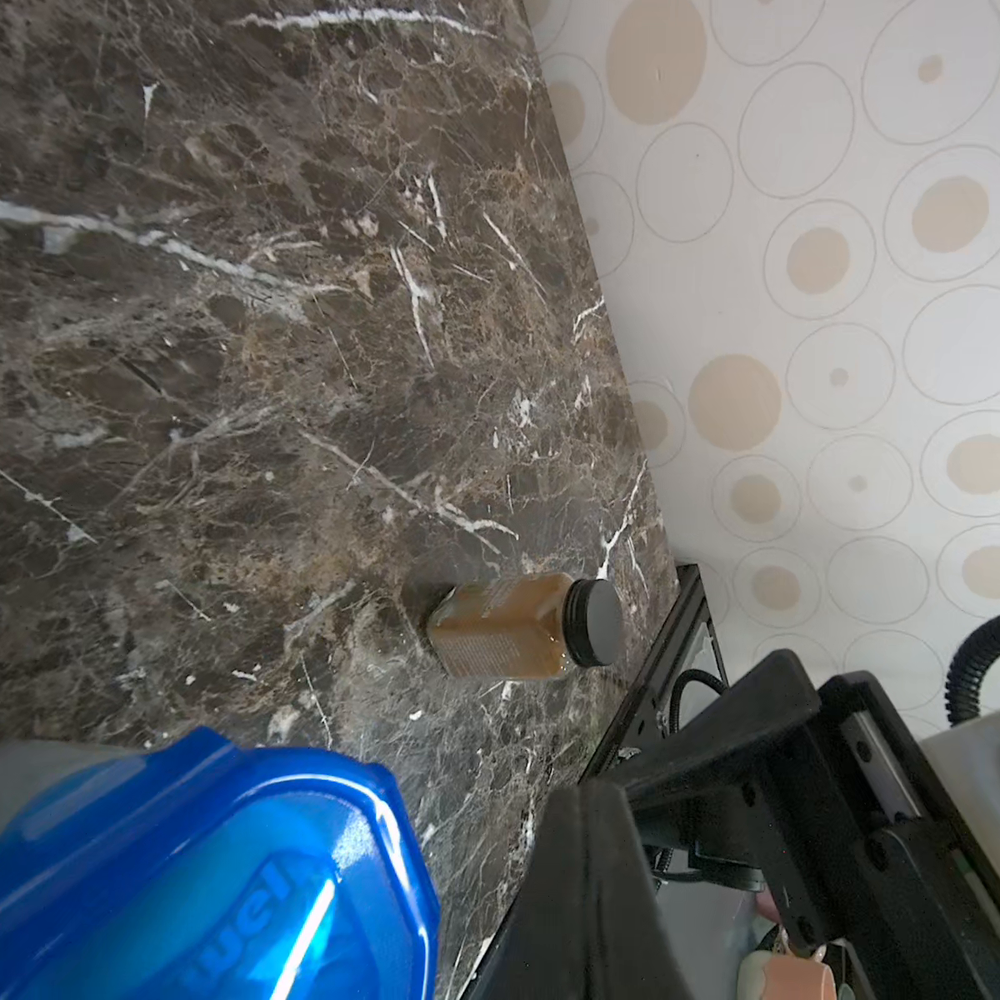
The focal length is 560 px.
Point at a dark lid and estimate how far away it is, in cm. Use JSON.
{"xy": [591, 616], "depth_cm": 28.0}
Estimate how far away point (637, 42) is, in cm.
56.5
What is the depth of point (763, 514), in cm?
67.4
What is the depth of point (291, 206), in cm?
28.6
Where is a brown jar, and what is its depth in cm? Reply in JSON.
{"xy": [524, 627], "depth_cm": 28.9}
